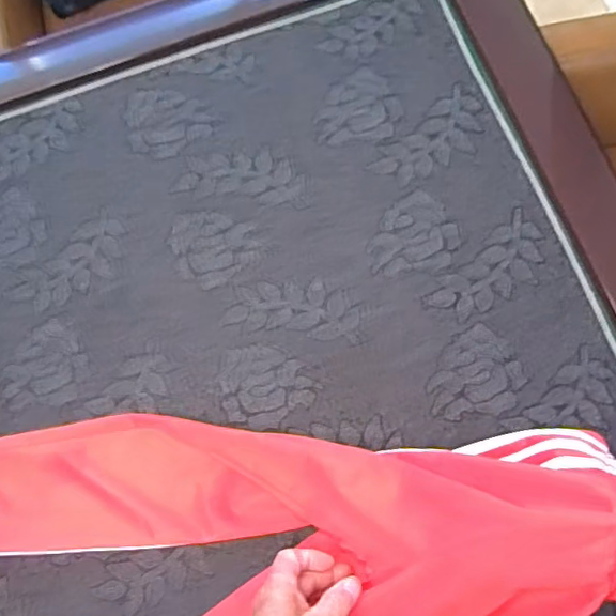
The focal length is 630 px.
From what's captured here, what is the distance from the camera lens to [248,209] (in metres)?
0.733

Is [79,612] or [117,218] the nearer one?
[79,612]

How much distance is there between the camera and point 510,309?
694 millimetres

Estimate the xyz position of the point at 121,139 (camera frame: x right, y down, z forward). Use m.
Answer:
(-0.221, -0.187, 0.771)

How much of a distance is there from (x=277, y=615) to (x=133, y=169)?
20.70 inches

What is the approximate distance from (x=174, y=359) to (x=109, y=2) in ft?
2.702

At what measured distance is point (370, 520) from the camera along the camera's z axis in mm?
533

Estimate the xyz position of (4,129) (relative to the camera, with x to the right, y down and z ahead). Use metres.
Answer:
(-0.359, -0.201, 0.771)

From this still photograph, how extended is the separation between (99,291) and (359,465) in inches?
13.87

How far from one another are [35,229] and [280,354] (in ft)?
1.040

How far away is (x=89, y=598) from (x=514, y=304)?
1.755ft

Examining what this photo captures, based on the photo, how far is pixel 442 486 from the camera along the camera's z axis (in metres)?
0.508

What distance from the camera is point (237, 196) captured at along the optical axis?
2.423 ft

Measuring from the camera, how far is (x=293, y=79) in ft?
2.616

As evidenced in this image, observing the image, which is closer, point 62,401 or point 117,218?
point 62,401

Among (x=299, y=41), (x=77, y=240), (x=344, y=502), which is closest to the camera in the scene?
(x=344, y=502)

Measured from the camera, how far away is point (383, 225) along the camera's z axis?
731 millimetres

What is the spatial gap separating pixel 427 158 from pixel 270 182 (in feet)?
0.585

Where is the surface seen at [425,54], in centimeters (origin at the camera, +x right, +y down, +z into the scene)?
(13.2, -28.3, 81.5)

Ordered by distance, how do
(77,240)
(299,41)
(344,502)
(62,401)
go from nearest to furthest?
(344,502) < (62,401) < (77,240) < (299,41)

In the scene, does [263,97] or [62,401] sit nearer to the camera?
[62,401]

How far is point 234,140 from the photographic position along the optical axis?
769 mm

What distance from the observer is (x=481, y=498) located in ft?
1.599
